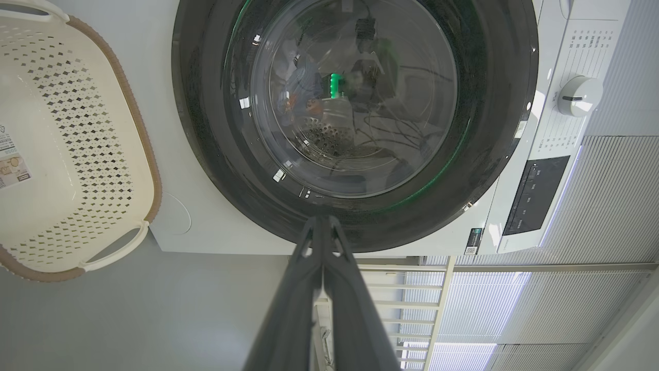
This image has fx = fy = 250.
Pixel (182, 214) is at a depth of 18.4 in.
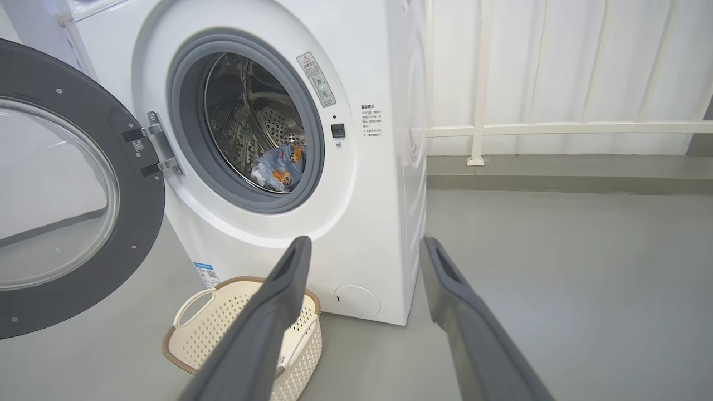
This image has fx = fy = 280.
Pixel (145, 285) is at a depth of 33.2 in.
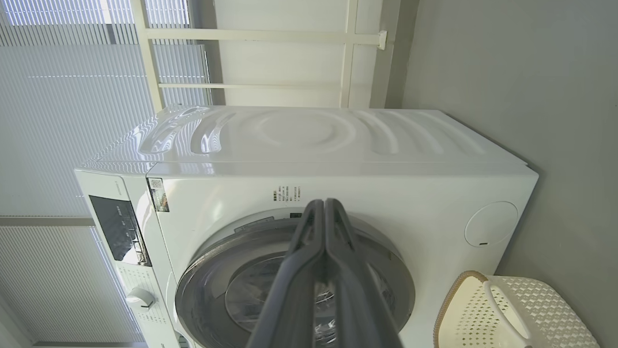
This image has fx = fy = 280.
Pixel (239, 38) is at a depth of 39.5 in.
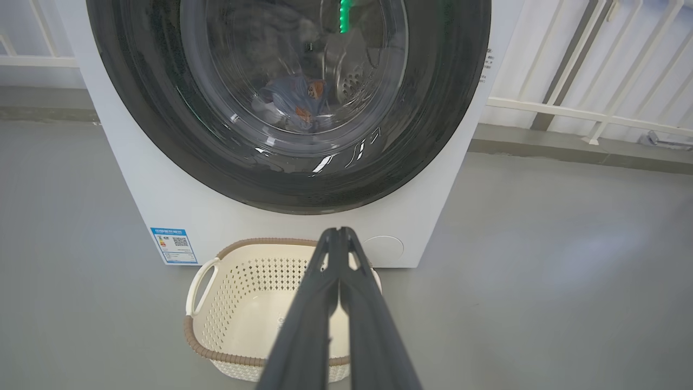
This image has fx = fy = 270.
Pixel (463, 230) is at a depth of 29.4 in.
